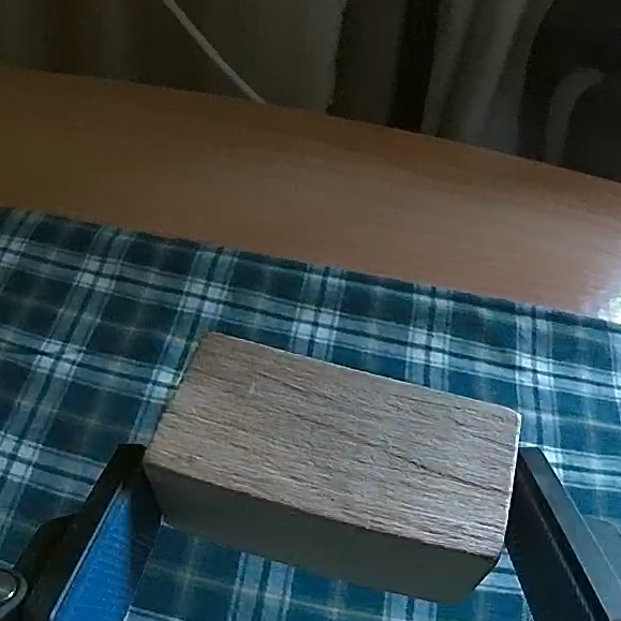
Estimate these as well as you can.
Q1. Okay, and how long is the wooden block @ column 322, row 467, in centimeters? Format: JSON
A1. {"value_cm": 5.9}

